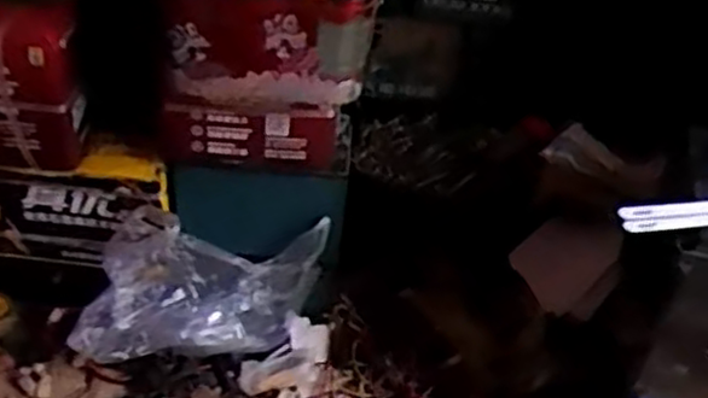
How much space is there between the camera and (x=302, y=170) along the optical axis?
1.060m

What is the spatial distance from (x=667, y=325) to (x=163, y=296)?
2.092 feet

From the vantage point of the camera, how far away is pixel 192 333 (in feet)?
3.745

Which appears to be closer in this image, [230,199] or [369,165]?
[230,199]

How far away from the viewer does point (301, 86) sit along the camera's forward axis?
3.090 ft

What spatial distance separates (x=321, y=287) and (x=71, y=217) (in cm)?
35.3

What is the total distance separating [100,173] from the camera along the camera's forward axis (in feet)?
3.504

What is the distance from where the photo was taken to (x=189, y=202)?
1109 millimetres

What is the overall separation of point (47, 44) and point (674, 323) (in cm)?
72.0

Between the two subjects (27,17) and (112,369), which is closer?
(27,17)

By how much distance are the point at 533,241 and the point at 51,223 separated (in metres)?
0.652

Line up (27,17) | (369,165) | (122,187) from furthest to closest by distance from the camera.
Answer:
1. (369,165)
2. (122,187)
3. (27,17)

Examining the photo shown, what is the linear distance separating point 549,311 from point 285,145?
413 millimetres

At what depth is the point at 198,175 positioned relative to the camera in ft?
3.510

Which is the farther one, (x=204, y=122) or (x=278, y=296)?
(x=278, y=296)

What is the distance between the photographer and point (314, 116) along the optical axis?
1.019 m

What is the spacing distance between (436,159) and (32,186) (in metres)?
0.565

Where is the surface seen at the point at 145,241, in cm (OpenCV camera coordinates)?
(-26.8, 5.5, 110.8)

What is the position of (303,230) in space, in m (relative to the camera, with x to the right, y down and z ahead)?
(-0.065, 0.042, 1.123)

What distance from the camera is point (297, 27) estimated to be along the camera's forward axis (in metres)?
0.901

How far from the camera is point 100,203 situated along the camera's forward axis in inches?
44.08

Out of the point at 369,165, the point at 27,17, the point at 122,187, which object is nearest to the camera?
the point at 27,17

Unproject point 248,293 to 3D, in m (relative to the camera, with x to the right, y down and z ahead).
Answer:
(-0.140, 0.125, 1.140)
